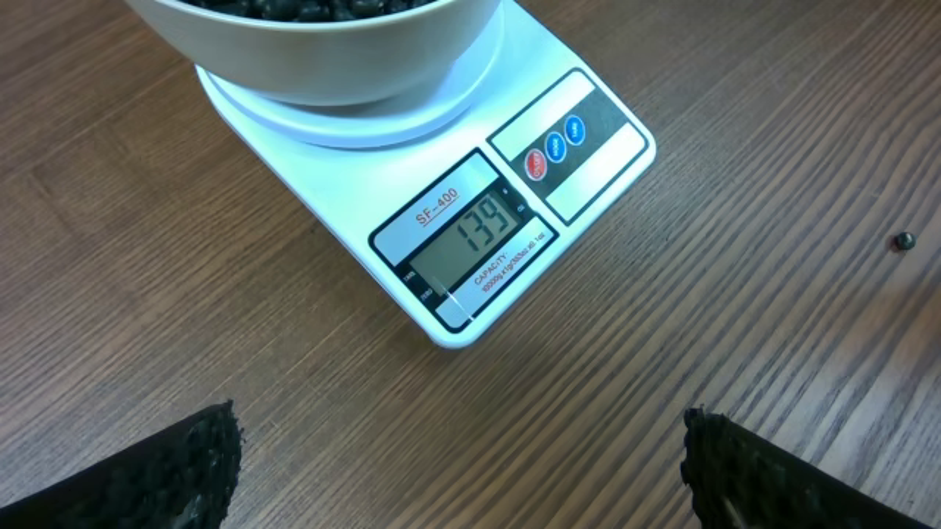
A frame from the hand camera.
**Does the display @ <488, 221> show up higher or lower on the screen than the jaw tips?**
higher

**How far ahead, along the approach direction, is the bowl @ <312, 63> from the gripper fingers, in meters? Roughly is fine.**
0.09

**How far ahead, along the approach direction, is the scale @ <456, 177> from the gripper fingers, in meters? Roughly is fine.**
0.14

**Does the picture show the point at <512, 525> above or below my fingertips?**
below

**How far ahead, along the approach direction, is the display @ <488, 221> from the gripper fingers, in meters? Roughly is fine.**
0.13

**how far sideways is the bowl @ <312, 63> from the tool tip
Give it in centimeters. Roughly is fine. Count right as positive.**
-5

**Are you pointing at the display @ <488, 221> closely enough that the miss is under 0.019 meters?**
yes

